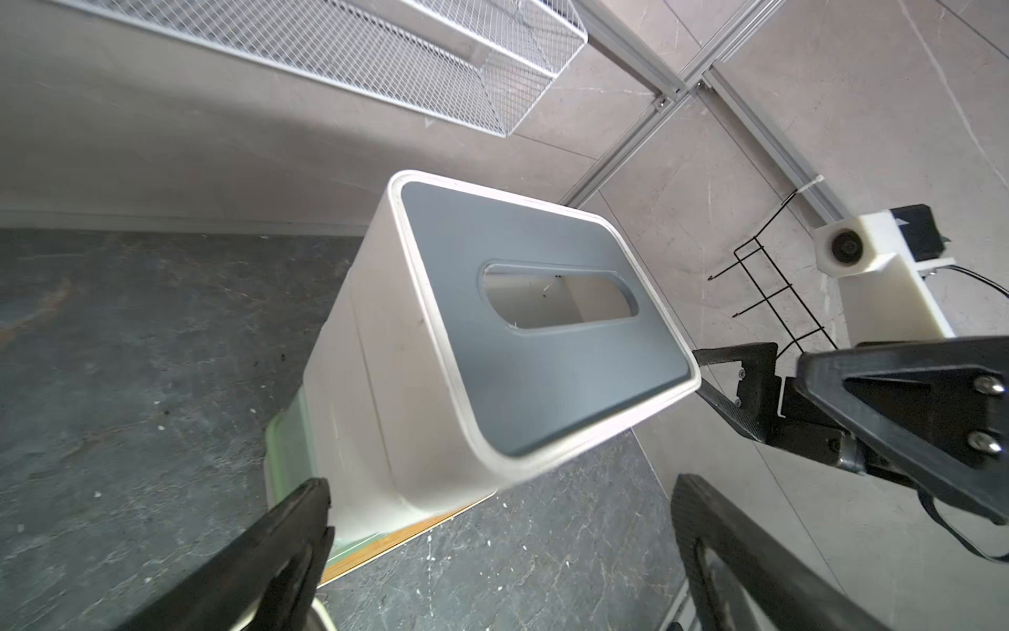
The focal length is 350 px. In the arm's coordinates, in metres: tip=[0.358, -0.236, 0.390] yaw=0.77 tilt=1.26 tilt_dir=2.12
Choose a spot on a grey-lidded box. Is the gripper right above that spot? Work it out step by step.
Grey-lidded box: at (519, 383)
Going straight down, the gripper lands at: (280, 597)
Gap right in the image ≈ 0.008 m
Gap up in the image ≈ 0.037 m
Image right, in the arm's axes = (cos(yaw), sin(yaw)) = (cos(0.77), sin(0.77)) = (0.718, 0.696)
Image up, in the arm's axes = (-sin(yaw), cos(yaw)) = (-0.696, 0.718)
Move = gap right × image right + gap up × image up = 0.008 × (0.718, 0.696) + 0.037 × (-0.696, 0.718) = (-0.020, 0.032) m
Target = tip + move = (0.358, -0.236) + (-0.020, 0.032) = (0.338, -0.204) m
Length of the move = √((-0.020)² + 0.032²) = 0.038 m
Lined up (within 0.02 m)? 0.038 ≥ 0.02, so no
